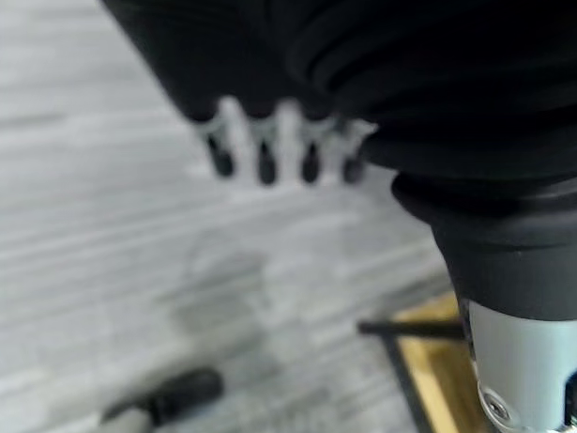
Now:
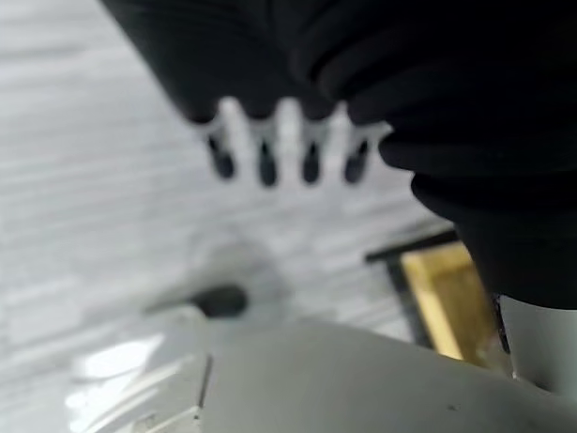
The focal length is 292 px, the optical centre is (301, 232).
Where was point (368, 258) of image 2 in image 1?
[361, 329]
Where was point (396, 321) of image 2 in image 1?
[393, 398]
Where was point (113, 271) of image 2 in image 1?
[82, 360]
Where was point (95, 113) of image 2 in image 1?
[71, 182]
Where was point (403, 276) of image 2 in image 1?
[400, 345]
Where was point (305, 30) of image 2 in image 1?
on the gripper
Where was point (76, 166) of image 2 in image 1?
[47, 242]
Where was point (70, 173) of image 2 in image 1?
[41, 250]
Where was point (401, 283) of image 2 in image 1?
[397, 353]
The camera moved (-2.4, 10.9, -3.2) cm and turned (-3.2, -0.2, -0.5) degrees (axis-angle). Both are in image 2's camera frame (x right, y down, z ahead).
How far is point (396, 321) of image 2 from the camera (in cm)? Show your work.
In image 1: (393, 398)
Lens distortion: small
Corrected for the turn = (393, 398) rotated by (3.2, 0.2, 0.5) degrees = (390, 378)
Shift in y = 378 - 321 = 57 px
Pixels from centre = 378 - 232 = 146 px
Depth = (focal length * move down - pixels from centre * move ahead) / shift = (292 * 10.9 - 146 * (-3.2)) / 57 = (3182.8 - (-467.2)) / 57 = 3650 / 57 = 64.0 cm
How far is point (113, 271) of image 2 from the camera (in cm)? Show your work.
In image 1: (82, 360)
Lens distortion: small
Corrected for the turn = (82, 360) rotated by (3.2, 0.2, 0.5) degrees = (87, 339)
Shift in y = 339 - 271 = 68 px
Pixels from centre = 339 - 232 = 107 px
Depth = (focal length * move down - pixels from centre * move ahead) / shift = (292 * 10.9 - 107 * (-3.2)) / 68 = (3182.8 - (-342.4)) / 68 = 3525.2 / 68 = 51.8 cm
